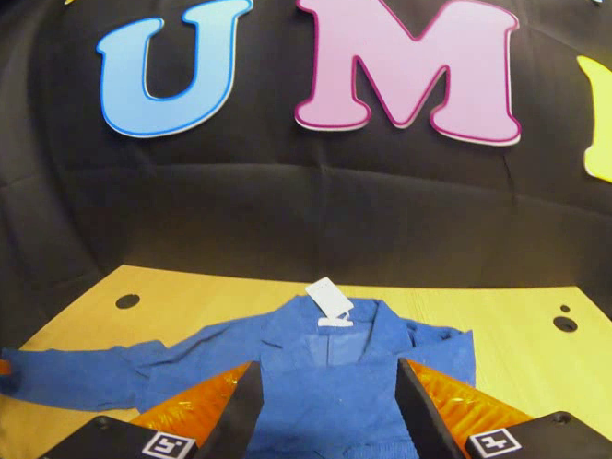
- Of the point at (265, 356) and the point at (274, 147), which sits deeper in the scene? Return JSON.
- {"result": "point at (274, 147)"}
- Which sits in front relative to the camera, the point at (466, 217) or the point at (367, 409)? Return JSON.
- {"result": "point at (367, 409)"}
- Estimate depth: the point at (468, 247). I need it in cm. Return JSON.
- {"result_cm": 48.8}
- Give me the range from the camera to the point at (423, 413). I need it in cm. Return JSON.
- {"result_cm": 8.7}
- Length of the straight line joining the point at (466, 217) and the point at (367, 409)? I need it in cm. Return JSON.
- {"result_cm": 38.5}
